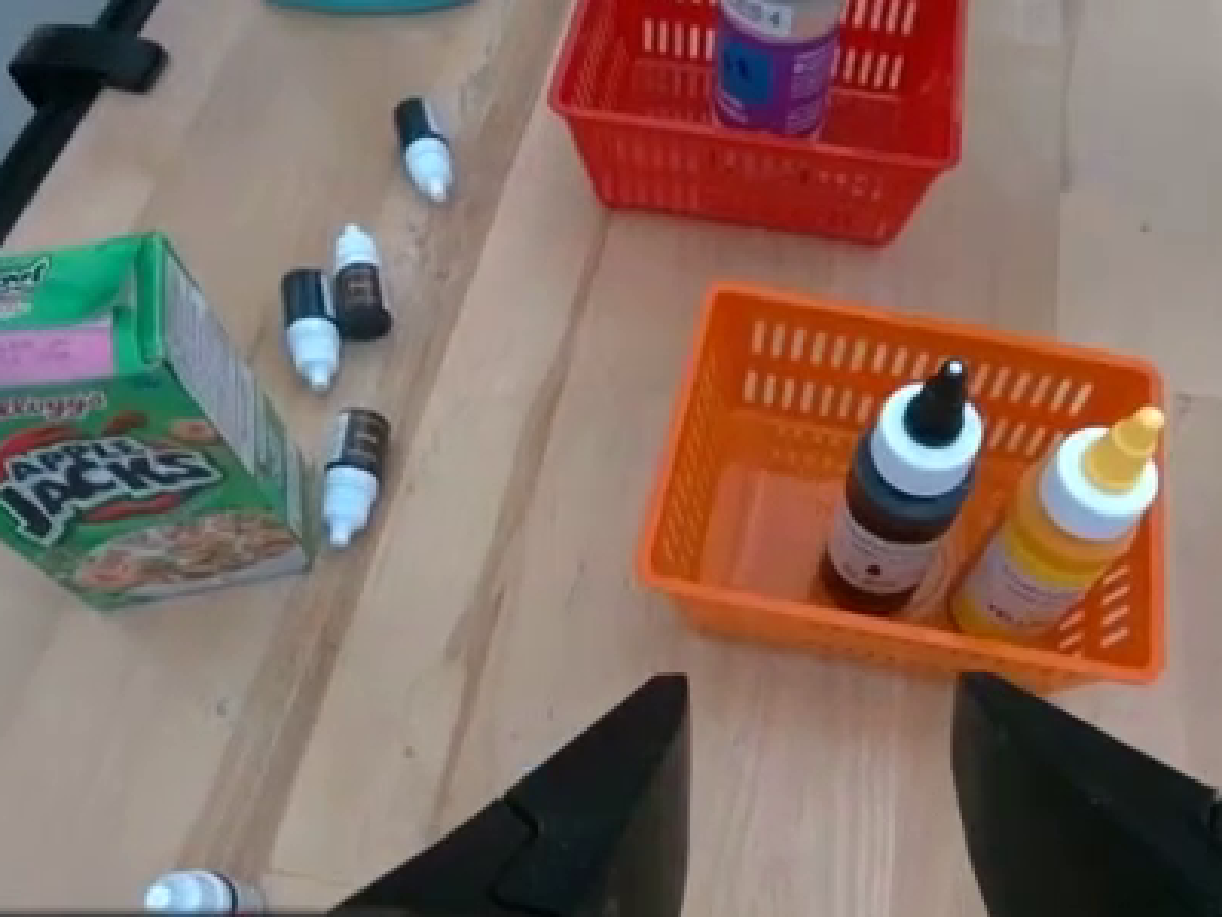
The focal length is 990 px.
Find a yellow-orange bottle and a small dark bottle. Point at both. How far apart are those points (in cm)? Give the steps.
Yellow-orange bottle: at (1089, 490), depth ~ 25.4 cm
Small dark bottle: at (911, 478), depth ~ 25.7 cm
Gap across the image ~ 4.5 cm
Depth gap = 25.7 - 25.4 = 0.3 cm
Total distance = sqrt(gap across the image**2 + depth gap**2) = sqrt(4.5**2 + 0.3**2) = 4.5 cm
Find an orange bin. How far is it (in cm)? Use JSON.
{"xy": [801, 359], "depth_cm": 34.2}
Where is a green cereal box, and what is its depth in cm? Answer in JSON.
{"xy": [35, 371], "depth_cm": 22.6}
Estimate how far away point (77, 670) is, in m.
0.317
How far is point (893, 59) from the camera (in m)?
0.429
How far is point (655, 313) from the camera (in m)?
0.391
